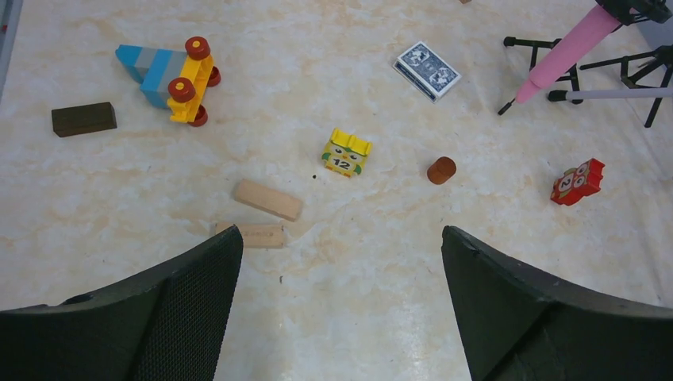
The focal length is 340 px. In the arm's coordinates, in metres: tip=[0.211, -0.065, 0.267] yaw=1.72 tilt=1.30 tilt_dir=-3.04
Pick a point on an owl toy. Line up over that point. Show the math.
Owl toy: pixel (578, 184)
Spot straight below the gripper: (295, 302)
Offset right in the image ~ 0.365 m
Offset up in the image ~ 0.156 m
Image right, in the arm's axes = (cos(yaw), sin(yaw)) = (cos(1.72), sin(1.72)) = (-0.149, 0.989)
Image up, in the arm's axes = (-sin(yaw), cos(yaw)) = (-0.989, -0.149)
Move = offset right * image right + offset up * image up = 0.365 * (-0.149, 0.989) + 0.156 * (-0.989, -0.149) = (-0.209, 0.338) m
Target = tip + move = (0.211, -0.065) + (-0.209, 0.338) = (0.002, 0.273) m
Distance to move = sqrt((-0.209)**2 + 0.338**2) = 0.397 m
Lined up before the move (within 0.02 m)? 0.397 >= 0.02, so no
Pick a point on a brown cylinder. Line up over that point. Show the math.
Brown cylinder: pixel (442, 170)
Spot straight below the gripper: (295, 302)
Offset right in the image ~ 0.178 m
Offset up in the image ~ 0.168 m
Image right, in the arm's axes = (cos(yaw), sin(yaw)) = (cos(1.72), sin(1.72)) = (-0.149, 0.989)
Image up, in the arm's axes = (-sin(yaw), cos(yaw)) = (-0.989, -0.149)
Move = offset right * image right + offset up * image up = 0.178 * (-0.149, 0.989) + 0.168 * (-0.989, -0.149) = (-0.193, 0.151) m
Target = tip + move = (0.211, -0.065) + (-0.193, 0.151) = (0.018, 0.086) m
Distance to move = sqrt((-0.193)**2 + 0.151**2) = 0.245 m
Lined up before the move (within 0.02 m)? 0.245 >= 0.02, so no
